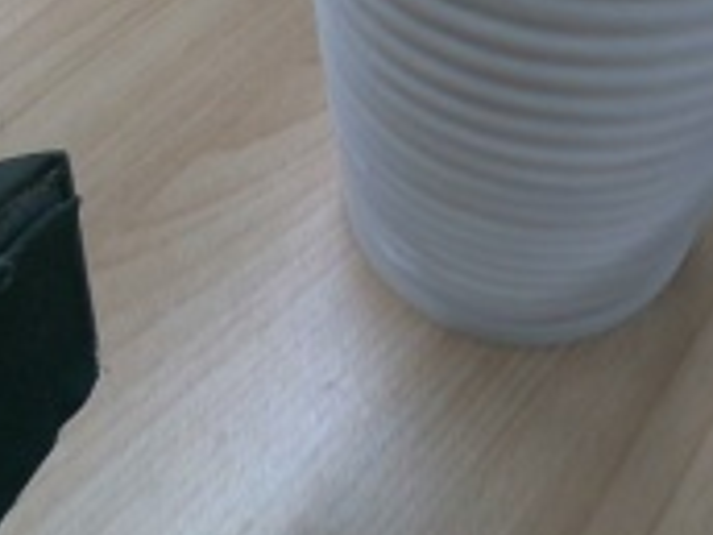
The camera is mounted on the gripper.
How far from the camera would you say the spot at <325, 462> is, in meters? 0.162 m
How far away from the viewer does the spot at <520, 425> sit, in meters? 0.162 m
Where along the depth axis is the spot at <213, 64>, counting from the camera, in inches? 8.0 in
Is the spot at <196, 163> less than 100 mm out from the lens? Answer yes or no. no
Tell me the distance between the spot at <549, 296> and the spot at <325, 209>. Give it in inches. 2.1 in
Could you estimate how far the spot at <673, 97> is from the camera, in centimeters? 10.2 cm
